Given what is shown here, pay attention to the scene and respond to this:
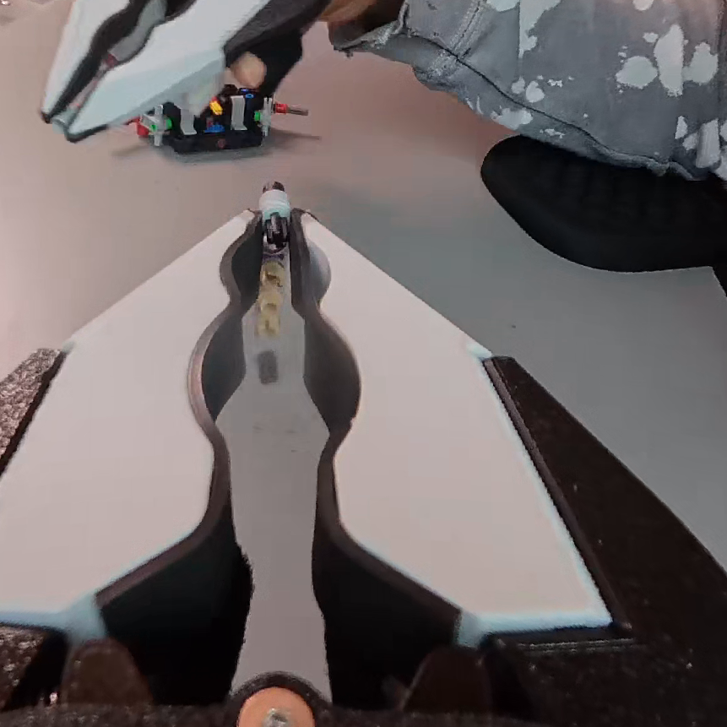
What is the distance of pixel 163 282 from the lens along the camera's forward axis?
0.107 metres

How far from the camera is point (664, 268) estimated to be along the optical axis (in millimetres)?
405

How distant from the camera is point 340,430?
10.9 cm

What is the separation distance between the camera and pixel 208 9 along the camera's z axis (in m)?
0.237

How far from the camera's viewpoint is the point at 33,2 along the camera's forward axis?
485mm

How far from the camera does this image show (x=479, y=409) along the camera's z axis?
91 millimetres

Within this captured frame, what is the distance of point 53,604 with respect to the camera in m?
0.064

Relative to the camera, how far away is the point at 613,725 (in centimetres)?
6.3

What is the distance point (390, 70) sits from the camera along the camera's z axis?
52.5 cm
